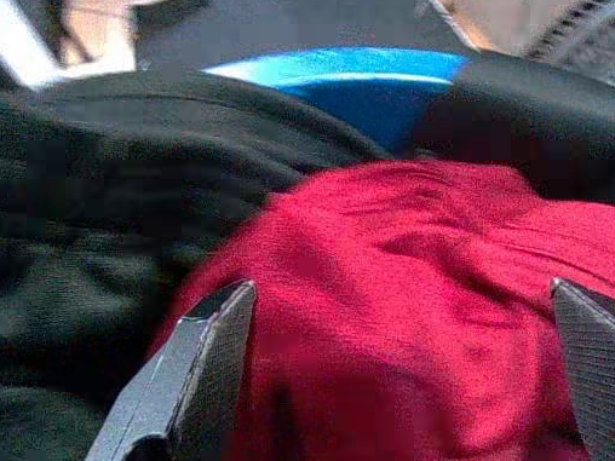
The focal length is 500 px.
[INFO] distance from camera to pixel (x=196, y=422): 8 cm.
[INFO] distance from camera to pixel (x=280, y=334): 10 cm.
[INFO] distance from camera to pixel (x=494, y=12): 94 cm.
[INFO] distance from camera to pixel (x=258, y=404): 11 cm.
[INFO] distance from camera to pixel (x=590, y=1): 35 cm.
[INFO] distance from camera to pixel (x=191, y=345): 8 cm.
